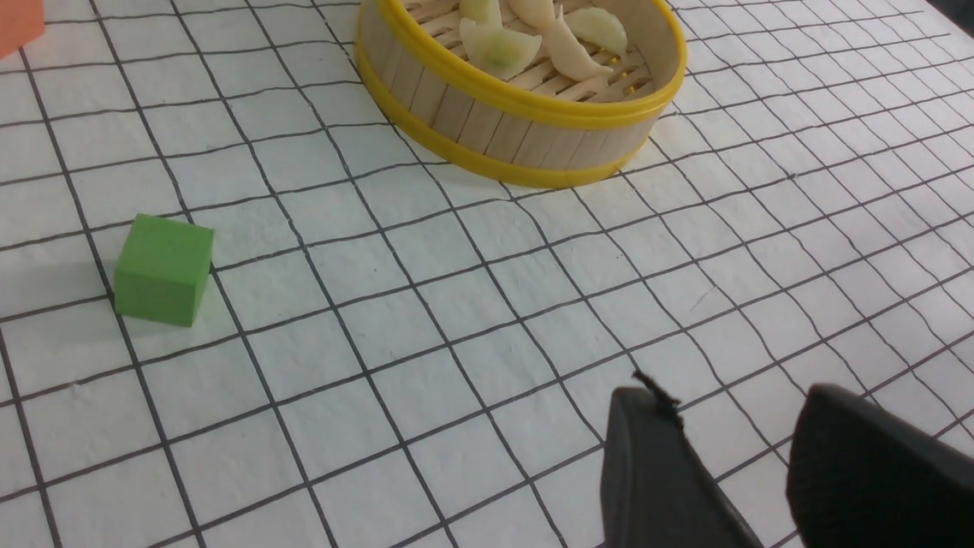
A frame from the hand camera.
Operator: On the screen, to get to the pale green dumpling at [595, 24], which vertical direction does the green cube at [162, 271] need to take?
Robot: up
Operator: Which side of the image should the green cube at [162, 271] move toward to become horizontally centred?
Robot: right
Operator: The green cube at [162, 271]: which way does the pale green dumpling have to move to get there, right or left?
Robot: left
Operator: Estimate the width of the green cube at [162, 271]: is it above 2 centimeters? Reply YES or NO.
Robot: YES
Operator: to bring the green cube at [162, 271] to the pale green dumpling, closer to camera or farther from camera?
Robot: farther
